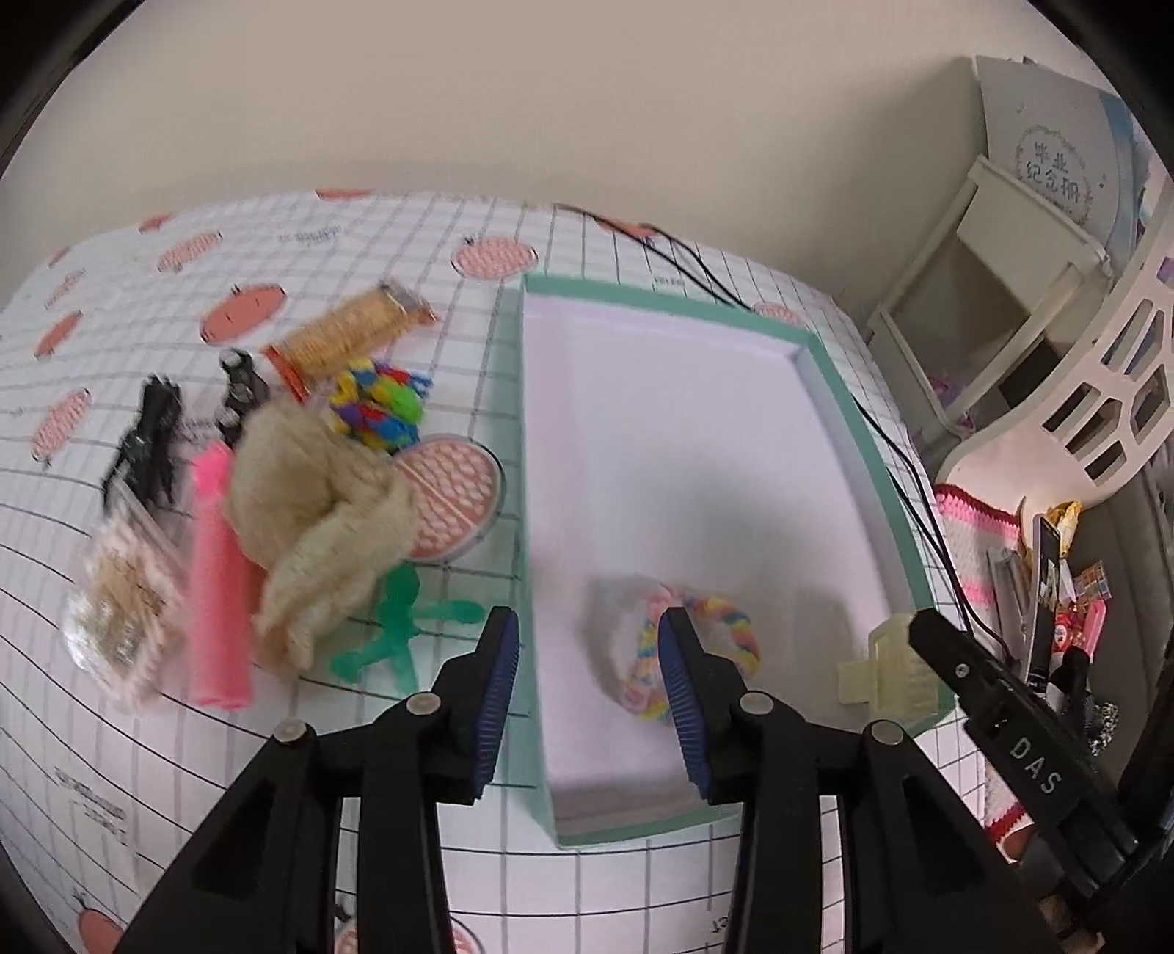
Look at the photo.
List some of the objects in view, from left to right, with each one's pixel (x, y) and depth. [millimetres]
1. pink cylindrical tube: [223, 588]; 122 mm
2. clear plastic packet: [309, 357]; 198 mm
3. beige cloth: [326, 514]; 150 mm
4. colorful plastic toy: [378, 404]; 184 mm
5. colorful plastic toy: [398, 616]; 170 mm
6. colorful braided ring: [643, 695]; 165 mm
7. pale yellow plastic part: [896, 685]; 159 mm

